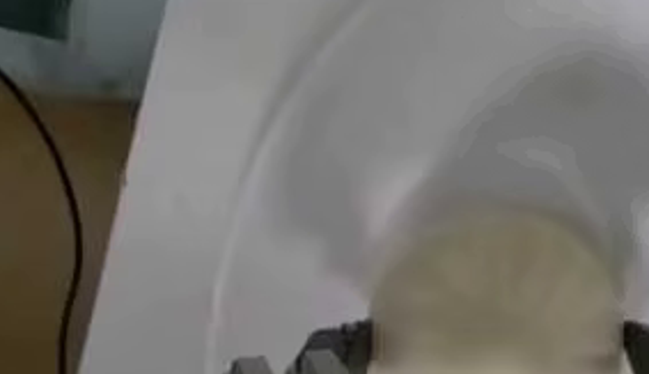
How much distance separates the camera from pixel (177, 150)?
0.269 m
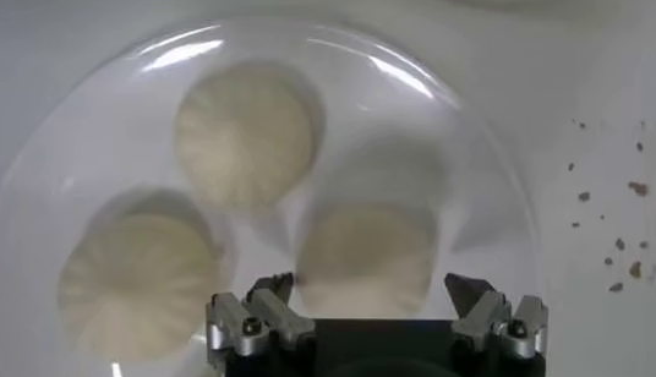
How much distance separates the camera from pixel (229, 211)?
0.251 m
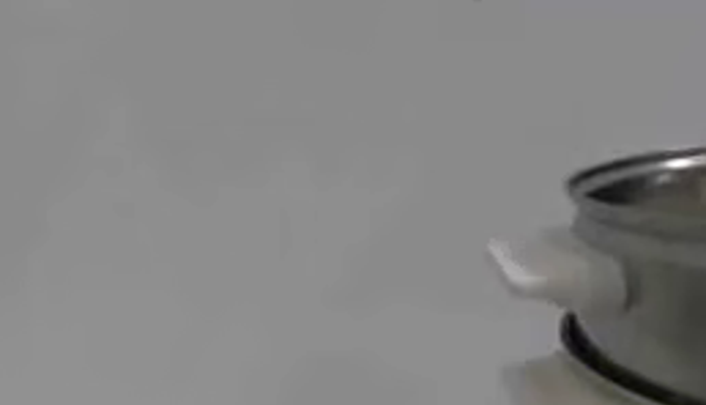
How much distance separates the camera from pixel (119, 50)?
0.636 m
